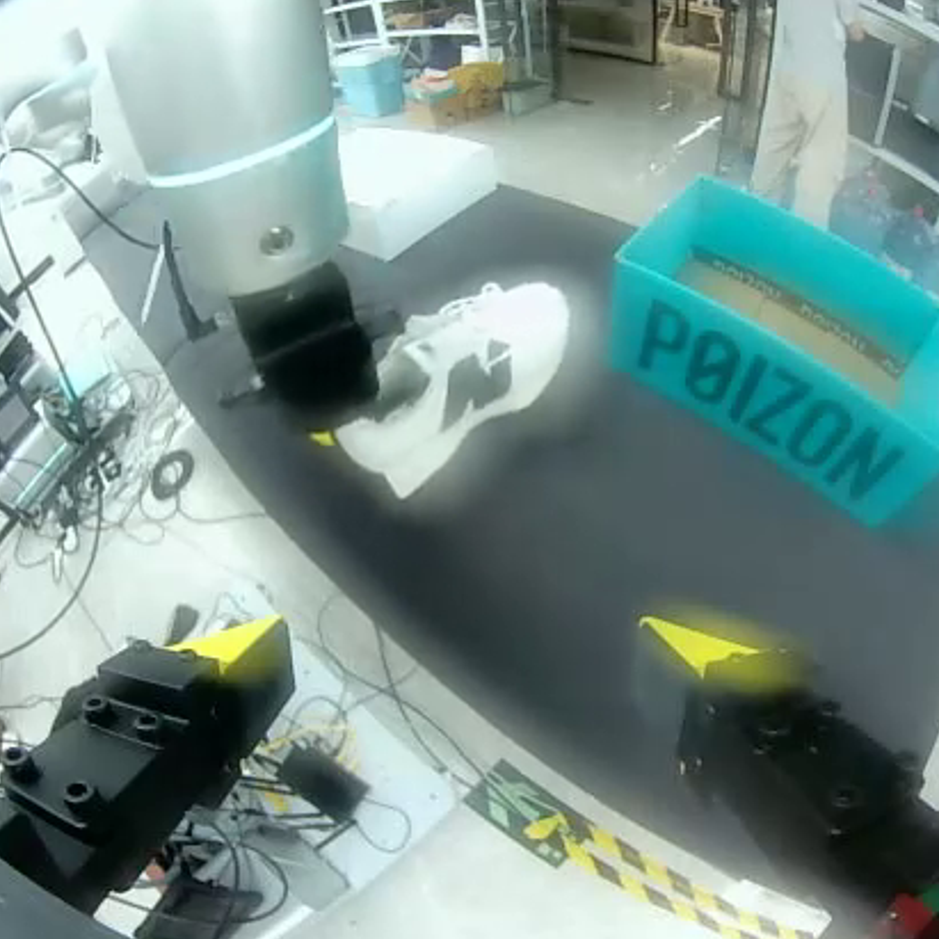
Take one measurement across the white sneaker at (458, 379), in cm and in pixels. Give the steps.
Actual span: about 12.1 cm
Endpoints: (412, 318), (488, 418)
Apparent span = sqrt((488 - 412)^2 + (418 - 318)^2) = 126 px
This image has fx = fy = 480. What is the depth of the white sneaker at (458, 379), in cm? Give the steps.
Distance = focal length * actual span / apparent span = 480 * 12.1 / 126 = 46.1 cm
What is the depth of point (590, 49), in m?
4.088
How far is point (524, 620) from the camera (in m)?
0.426
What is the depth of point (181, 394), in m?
0.650
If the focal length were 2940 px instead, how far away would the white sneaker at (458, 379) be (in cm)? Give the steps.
Distance = focal length * actual span / apparent span = 2940 * 12.1 / 126 = 282.3 cm
